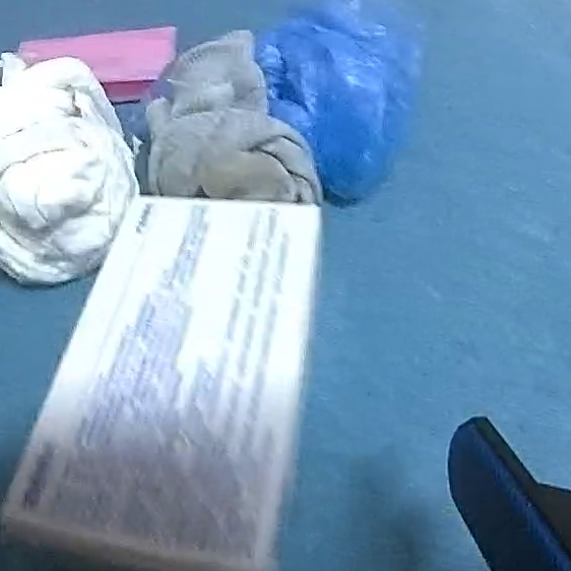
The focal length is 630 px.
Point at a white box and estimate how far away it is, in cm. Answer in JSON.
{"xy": [159, 460], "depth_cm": 12.1}
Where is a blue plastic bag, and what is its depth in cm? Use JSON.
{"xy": [339, 66], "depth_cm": 19.2}
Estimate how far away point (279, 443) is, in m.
0.121
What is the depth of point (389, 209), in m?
0.209
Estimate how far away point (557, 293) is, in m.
0.175
